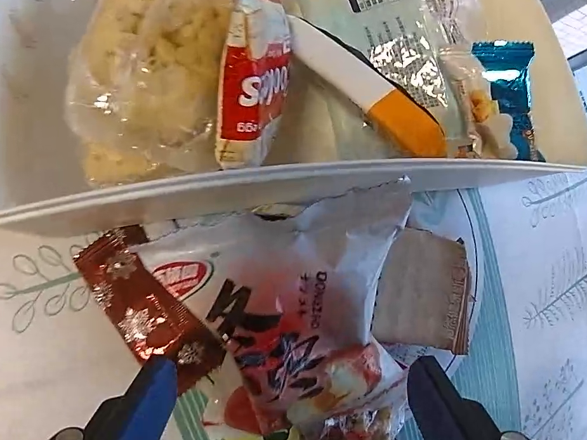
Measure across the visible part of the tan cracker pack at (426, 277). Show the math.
Actual span: about 6.0 cm
Edge pixels: (419, 345), (431, 231)
Apparent span = sqrt((431 - 419)^2 + (345 - 231)^2) = 115 px
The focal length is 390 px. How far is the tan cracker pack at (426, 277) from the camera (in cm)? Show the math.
Depth = focal length * actual span / apparent span = 390 * 6.0 / 115 = 20.3 cm
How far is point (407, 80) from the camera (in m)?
0.184
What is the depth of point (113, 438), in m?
0.075
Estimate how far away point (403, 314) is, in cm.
19.2
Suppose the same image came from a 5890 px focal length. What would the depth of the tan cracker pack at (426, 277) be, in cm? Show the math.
Depth = focal length * actual span / apparent span = 5890 * 6.0 / 115 = 307.3 cm
